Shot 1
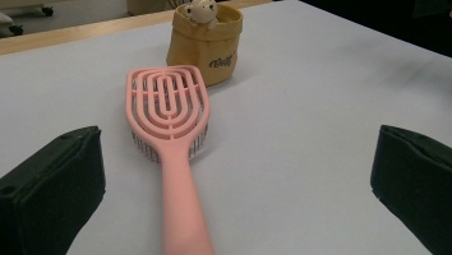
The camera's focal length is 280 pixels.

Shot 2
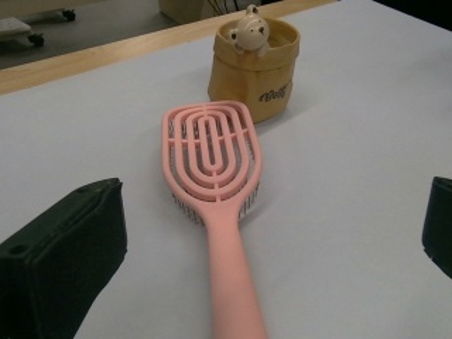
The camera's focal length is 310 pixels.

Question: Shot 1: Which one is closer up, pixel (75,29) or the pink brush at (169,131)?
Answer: the pink brush at (169,131)

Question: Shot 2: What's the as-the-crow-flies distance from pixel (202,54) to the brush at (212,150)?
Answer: 21.3cm

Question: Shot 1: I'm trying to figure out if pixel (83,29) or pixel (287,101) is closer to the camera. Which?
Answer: pixel (287,101)

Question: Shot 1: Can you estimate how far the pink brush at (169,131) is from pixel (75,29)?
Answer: 33.4cm

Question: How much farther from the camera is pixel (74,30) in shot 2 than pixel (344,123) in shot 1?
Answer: 147.5cm

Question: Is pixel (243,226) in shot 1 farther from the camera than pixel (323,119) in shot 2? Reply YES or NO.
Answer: NO

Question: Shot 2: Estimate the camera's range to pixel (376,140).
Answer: 29.7cm

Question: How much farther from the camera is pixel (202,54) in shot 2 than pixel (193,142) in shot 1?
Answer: 17.7cm

